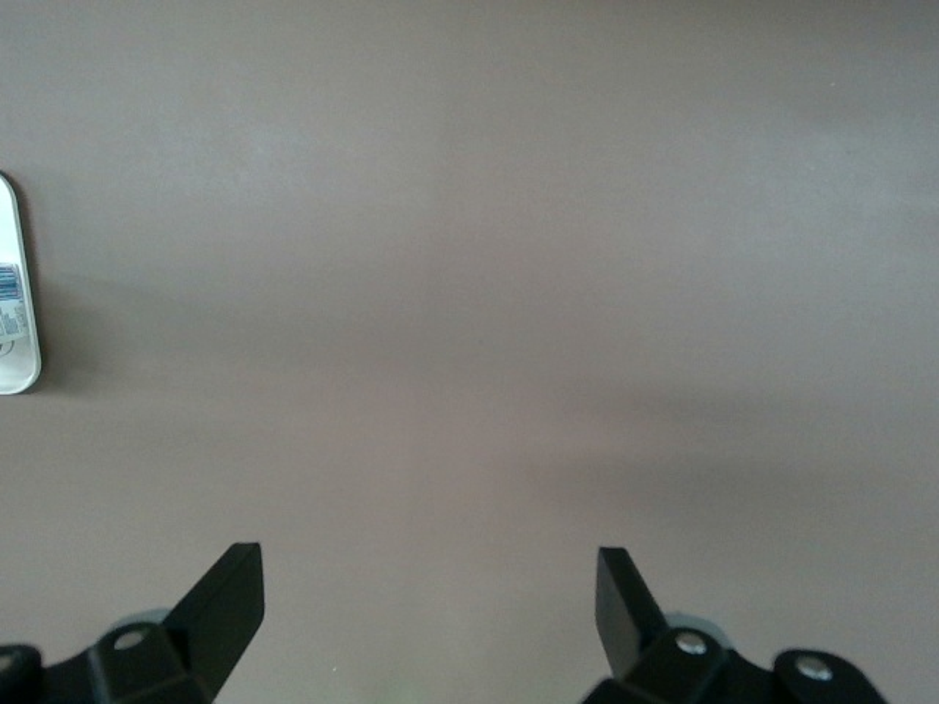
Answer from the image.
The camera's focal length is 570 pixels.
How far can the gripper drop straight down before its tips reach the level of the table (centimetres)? 39.8 centimetres.
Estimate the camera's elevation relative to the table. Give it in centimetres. 54.8 centimetres.
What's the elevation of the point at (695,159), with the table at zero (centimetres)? 0.0 centimetres.
